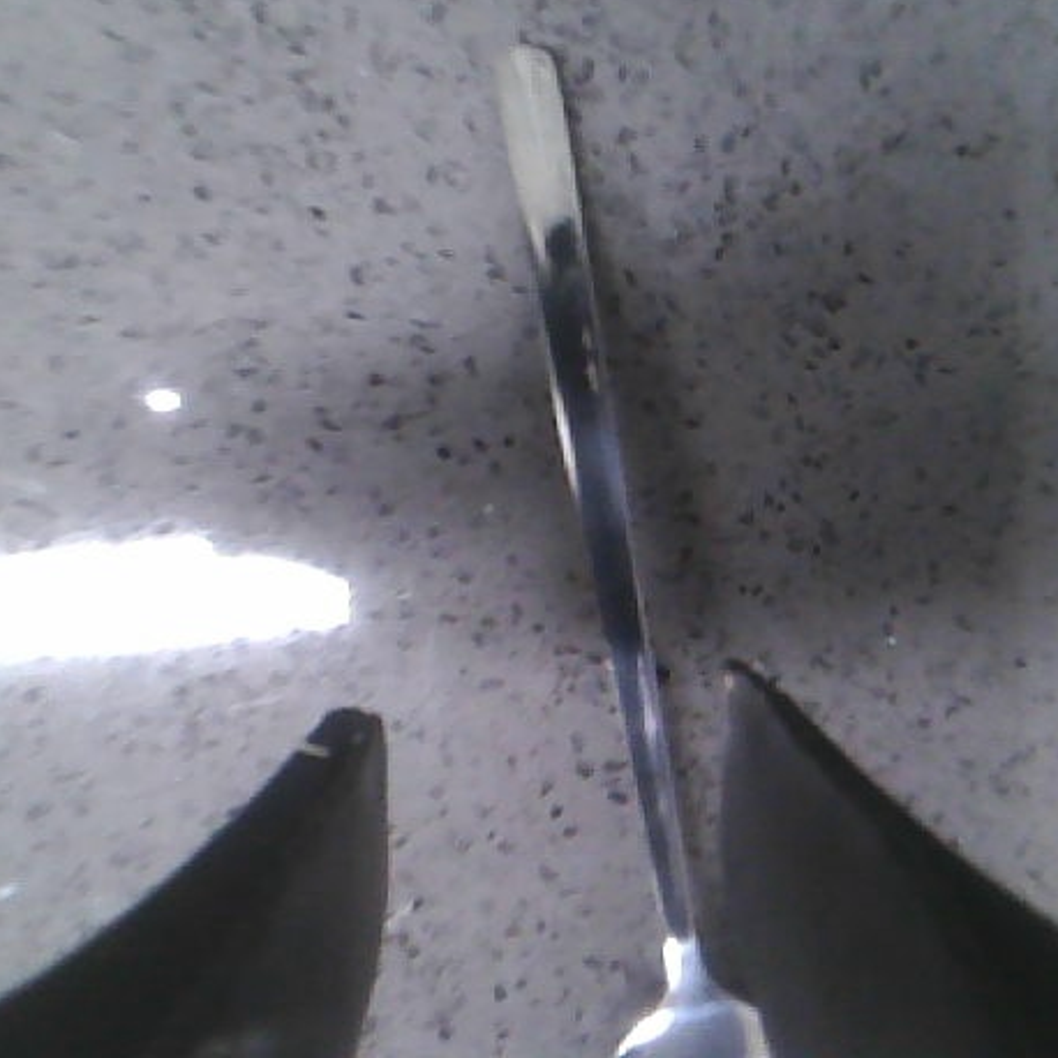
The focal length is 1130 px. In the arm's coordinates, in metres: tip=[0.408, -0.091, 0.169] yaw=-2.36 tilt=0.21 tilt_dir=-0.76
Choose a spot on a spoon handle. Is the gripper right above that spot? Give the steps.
Spoon handle: pixel (532, 105)
Where the gripper would land: (565, 632)
Gap right in the image ≈ -0.003 m
Gap up in the image ≈ 0.076 m
Image right, in the arm's axes = (cos(yaw), sin(yaw)) = (cos(-2.36), sin(-2.36)) = (-0.710, -0.704)
Image up, in the arm's axes = (-sin(yaw), cos(yaw)) = (0.704, -0.710)
Move = gap right × image right + gap up × image up = -0.003 × (-0.710, -0.704) + 0.076 × (0.704, -0.710) = (0.056, -0.052) m
New position = tip + move = (0.408, -0.091) + (0.056, -0.052) = (0.464, -0.143) m
Length of the move = √(0.056² + (-0.052)²) = 0.076 m
Lined up (within 0.02 m)? 0.076 ≥ 0.02, so no
